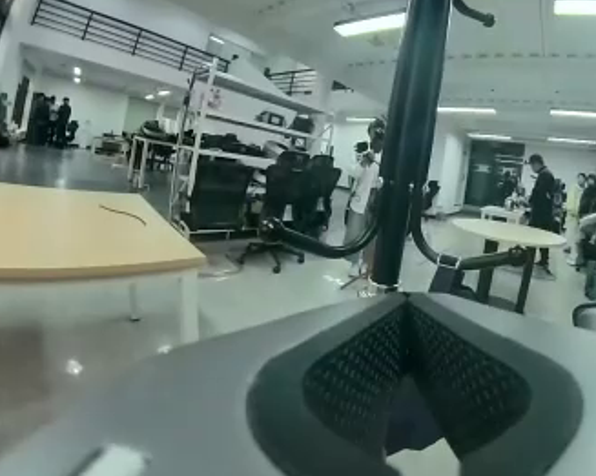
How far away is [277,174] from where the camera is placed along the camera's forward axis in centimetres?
250.3

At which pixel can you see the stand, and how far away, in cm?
(416, 101), 23.2 cm

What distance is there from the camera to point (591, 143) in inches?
111.64

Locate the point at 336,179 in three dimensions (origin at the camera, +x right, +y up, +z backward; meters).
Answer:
(0.435, 0.687, -3.253)

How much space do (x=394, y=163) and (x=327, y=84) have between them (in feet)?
14.587

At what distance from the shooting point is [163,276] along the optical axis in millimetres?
952

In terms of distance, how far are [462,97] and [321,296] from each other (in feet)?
13.819

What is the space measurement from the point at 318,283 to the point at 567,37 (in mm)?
3694

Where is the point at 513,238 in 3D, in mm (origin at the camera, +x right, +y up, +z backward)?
(1578, -88, -1672)

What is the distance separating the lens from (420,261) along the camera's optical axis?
326.7cm

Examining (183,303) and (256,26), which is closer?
(183,303)

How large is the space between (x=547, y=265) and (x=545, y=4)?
3481 mm

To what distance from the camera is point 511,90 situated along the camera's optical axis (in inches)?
122.59

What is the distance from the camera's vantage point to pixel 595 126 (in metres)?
2.693

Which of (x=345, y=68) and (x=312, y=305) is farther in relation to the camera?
(x=345, y=68)

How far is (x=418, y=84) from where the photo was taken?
8.91 inches

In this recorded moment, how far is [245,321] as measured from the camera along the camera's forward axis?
197.2 centimetres

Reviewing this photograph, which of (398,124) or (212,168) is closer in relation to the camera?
(398,124)
